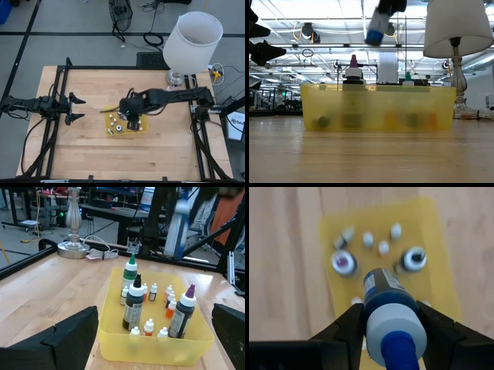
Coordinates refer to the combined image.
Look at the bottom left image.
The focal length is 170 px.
Is the gripper currently to the right of the bottles at pixel [136, 301], so that it must move left? Yes or no?

yes

Give me the range from the camera to the bottles at pixel [136, 301]. Measure in cm. Round it.

around 30 centimetres

